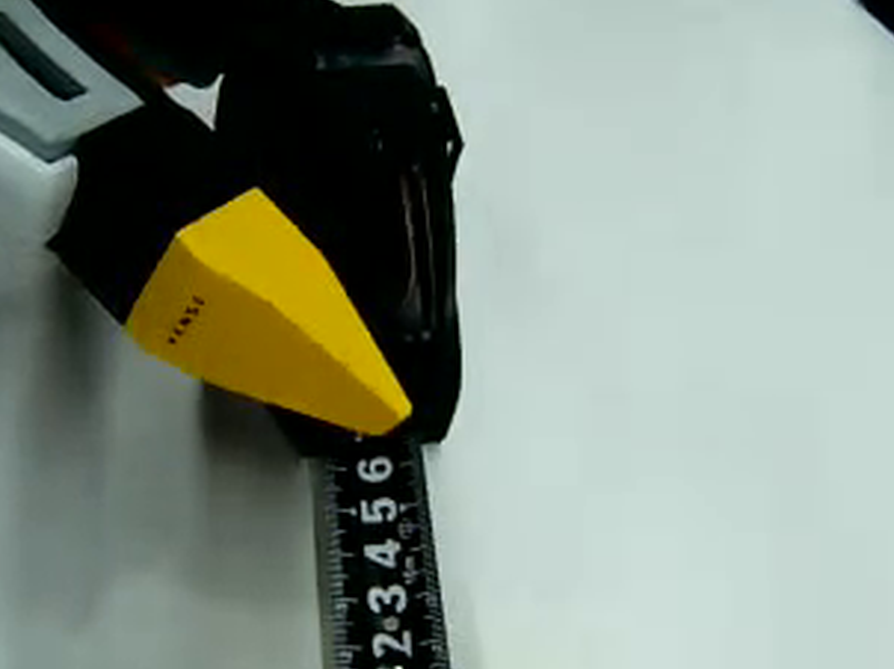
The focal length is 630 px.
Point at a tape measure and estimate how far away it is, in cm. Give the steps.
Position in the image: (389, 667)
Edge pixels: (325, 600), (437, 588)
Span in the image = √((437 − 325)² + (600 − 588)²) = 113 px
True span ≈ 2.1 cm
Distance = focal length × true span / span in the image = 630 × 2.1 / 113 = 11.7 cm
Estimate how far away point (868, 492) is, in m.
0.145
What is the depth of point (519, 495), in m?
0.155
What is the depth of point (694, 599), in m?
0.137
